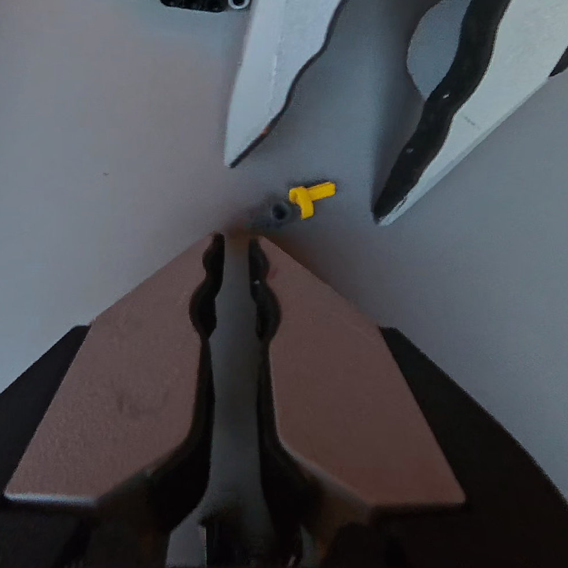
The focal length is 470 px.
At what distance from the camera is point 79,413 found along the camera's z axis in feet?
0.241

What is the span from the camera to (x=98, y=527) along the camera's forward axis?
59mm

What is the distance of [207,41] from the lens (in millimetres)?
168

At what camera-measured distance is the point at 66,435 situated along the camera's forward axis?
70mm

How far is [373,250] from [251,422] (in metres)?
0.075

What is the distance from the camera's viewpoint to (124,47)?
158 millimetres

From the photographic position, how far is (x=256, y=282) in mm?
126

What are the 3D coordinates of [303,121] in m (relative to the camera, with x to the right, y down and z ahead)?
(0.005, -0.060, 0.174)

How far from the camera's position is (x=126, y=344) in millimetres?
88

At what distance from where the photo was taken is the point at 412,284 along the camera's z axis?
177mm

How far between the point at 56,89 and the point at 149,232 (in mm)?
57

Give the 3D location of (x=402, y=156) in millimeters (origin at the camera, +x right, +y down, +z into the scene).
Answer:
(39, -43, 164)

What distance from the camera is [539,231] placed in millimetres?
199

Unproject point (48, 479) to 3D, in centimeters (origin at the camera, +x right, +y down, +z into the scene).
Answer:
(-3.4, 2.8, 6.3)
